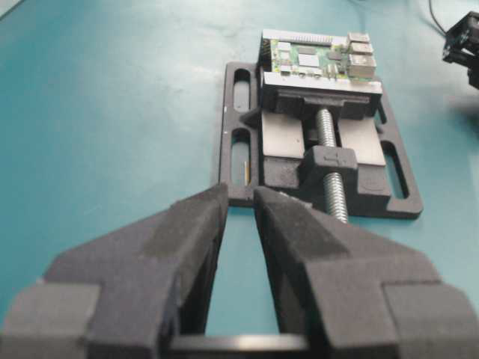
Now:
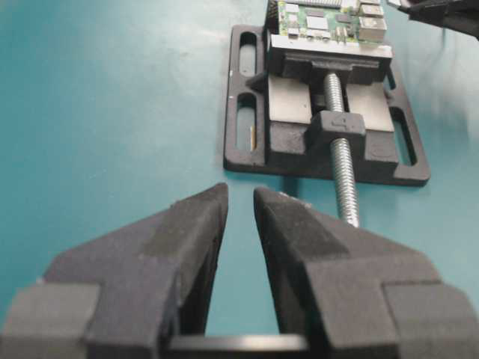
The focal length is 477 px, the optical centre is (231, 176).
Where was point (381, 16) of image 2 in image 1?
[370, 54]
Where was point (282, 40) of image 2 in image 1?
[275, 77]
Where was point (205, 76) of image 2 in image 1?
[199, 112]
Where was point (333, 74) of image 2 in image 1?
[325, 110]
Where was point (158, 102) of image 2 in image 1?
[153, 137]
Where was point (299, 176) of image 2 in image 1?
hidden
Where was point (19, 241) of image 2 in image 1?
[12, 278]
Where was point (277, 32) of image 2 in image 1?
[270, 69]
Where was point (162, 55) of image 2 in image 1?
[157, 92]
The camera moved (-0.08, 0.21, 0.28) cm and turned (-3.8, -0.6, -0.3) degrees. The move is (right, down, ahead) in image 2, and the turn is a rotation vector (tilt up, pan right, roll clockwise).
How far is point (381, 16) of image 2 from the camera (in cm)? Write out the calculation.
Match in image 1: (370, 54)
Lens distortion: small
With the camera's turn undone = (370, 54) rotated by (3.8, 0.6, 0.3) degrees = (379, 20)
Shift in y = 20 - 16 = 4 px, too small to triangulate
Depth by eye: about 41.0 cm
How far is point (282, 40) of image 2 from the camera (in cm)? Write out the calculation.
Match in image 1: (275, 77)
Lens distortion: small
With the camera's turn undone = (275, 77) rotated by (3.8, 0.6, 0.3) degrees = (281, 44)
Shift in y = 44 - 40 = 4 px, too small to triangulate
Depth by eye: about 40.1 cm
